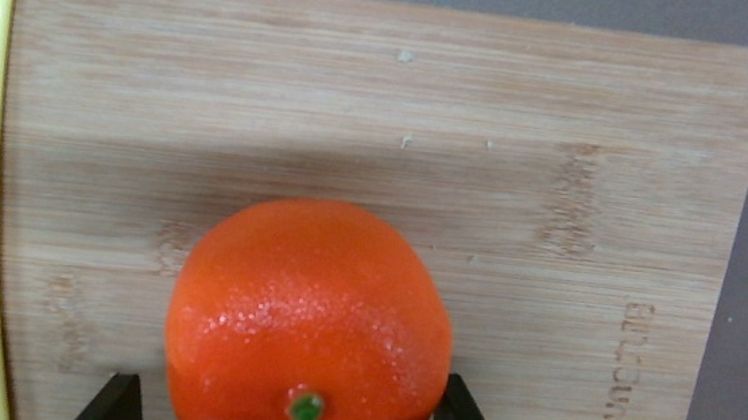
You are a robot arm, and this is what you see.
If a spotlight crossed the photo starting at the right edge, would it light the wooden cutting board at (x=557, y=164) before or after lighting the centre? before
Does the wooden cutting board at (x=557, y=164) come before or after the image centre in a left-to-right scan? after
